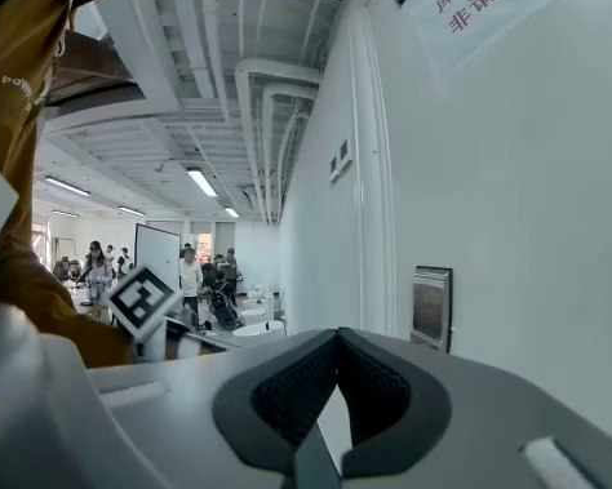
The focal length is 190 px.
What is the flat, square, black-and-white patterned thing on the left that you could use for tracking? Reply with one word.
Marker
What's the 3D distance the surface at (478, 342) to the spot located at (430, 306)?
approx 8.3 centimeters
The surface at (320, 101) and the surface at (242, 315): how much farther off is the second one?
It's 222.5 centimeters deeper.
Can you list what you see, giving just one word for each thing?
Gripper, wall, pipes, lights, people, marker, whiteboard, ceiling, sign, sleeve
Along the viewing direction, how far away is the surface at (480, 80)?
Depth: 13.6 centimeters.
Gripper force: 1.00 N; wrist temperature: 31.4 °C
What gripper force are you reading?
1.00 N
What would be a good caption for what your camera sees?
A gripper beside a white wall in a busy room with exposed ceiling pipes and people in the background.
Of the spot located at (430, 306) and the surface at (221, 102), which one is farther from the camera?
The surface at (221, 102) is deeper.
